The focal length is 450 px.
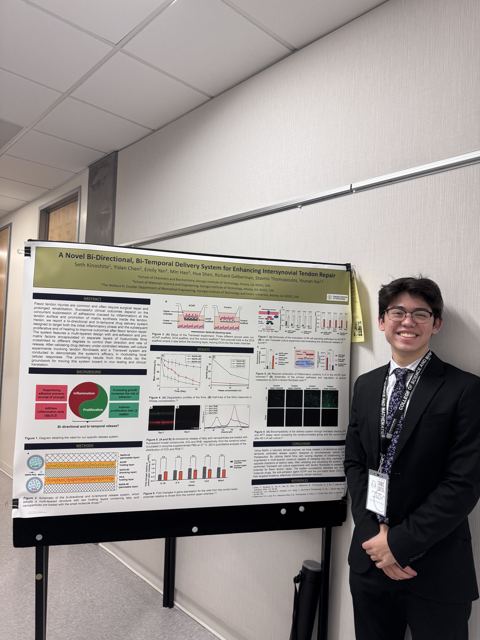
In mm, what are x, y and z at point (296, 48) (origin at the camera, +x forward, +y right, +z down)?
(2291, 292, -1395)

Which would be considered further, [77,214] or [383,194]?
[77,214]

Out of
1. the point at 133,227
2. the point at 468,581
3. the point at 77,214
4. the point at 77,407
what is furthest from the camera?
the point at 77,214

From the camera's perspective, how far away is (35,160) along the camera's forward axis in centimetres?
393

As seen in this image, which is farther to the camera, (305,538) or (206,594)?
(206,594)

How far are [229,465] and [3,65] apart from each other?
253cm

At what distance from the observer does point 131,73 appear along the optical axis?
8.43 ft

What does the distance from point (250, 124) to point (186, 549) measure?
2.57m

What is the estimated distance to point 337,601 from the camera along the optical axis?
6.42ft

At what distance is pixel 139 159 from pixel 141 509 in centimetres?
262

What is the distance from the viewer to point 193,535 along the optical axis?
69.1 inches

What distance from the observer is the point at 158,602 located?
2.74m

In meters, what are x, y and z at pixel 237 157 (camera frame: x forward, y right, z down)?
(2.61, -0.01, -0.95)

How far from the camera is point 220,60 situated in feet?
7.87

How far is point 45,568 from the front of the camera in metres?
1.73

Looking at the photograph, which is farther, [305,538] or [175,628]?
[175,628]

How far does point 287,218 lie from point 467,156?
2.99 ft

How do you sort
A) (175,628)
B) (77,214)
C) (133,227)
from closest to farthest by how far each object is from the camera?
(175,628) < (133,227) < (77,214)

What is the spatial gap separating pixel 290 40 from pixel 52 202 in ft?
10.8

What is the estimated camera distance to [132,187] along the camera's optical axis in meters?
3.52

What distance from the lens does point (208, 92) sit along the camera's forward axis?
2.73 meters

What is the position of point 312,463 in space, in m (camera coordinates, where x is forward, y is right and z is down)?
(1.94, 0.32, 0.62)

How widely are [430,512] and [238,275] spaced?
44.7 inches
